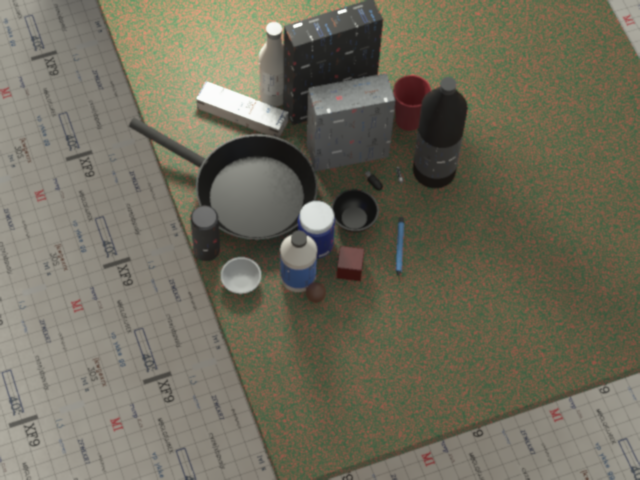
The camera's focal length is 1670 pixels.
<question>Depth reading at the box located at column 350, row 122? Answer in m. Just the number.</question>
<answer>3.23</answer>
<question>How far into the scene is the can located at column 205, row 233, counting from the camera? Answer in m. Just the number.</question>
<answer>3.15</answer>
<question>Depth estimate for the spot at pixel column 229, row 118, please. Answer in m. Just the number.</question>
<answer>3.40</answer>
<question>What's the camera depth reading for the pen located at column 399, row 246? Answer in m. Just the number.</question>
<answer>3.27</answer>
